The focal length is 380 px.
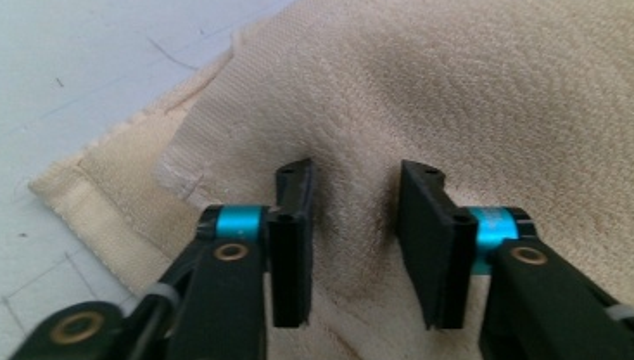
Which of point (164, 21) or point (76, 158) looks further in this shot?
point (164, 21)

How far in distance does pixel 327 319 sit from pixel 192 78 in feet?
0.385

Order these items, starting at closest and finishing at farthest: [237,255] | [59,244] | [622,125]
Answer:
[237,255] < [622,125] < [59,244]

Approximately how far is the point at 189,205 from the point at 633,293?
126 mm

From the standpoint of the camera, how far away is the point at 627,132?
0.092m

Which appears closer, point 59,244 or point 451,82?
point 451,82

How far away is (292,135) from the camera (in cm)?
10.3

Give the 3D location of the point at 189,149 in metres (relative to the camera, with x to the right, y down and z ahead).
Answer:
(-0.040, -0.009, 0.116)

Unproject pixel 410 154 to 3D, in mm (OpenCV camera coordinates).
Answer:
(27, -7, 107)

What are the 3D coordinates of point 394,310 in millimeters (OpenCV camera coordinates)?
(21, 35, 100)

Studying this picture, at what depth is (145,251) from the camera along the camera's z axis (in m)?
0.128

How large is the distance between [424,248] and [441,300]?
0.039ft

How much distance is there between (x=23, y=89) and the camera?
15.0 cm

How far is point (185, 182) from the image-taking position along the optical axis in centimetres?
11.6

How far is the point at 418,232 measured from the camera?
3.43 inches

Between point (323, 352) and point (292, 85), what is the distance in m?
0.072

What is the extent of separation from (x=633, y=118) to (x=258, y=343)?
0.103m

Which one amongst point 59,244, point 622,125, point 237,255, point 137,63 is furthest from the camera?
point 137,63

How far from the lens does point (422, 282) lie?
0.085 metres

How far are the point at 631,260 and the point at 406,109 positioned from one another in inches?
2.74

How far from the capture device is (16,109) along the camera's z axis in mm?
146

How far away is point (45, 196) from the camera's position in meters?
0.131

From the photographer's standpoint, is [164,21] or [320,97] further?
[164,21]
